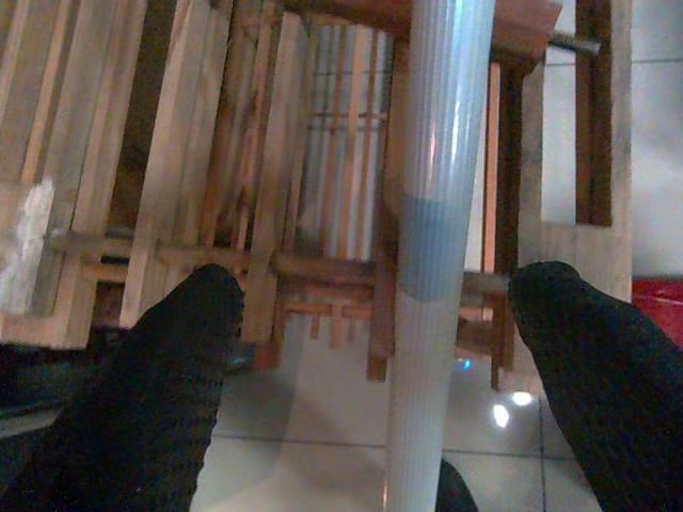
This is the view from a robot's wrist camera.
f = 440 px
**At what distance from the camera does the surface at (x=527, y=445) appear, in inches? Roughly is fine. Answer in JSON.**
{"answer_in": 22}

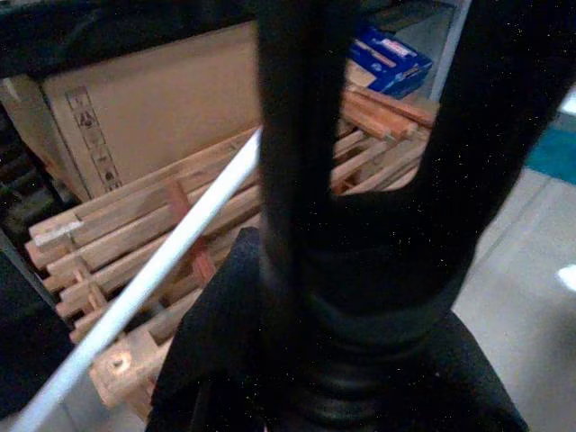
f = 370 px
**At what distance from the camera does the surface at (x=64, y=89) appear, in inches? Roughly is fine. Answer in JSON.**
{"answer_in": 16}

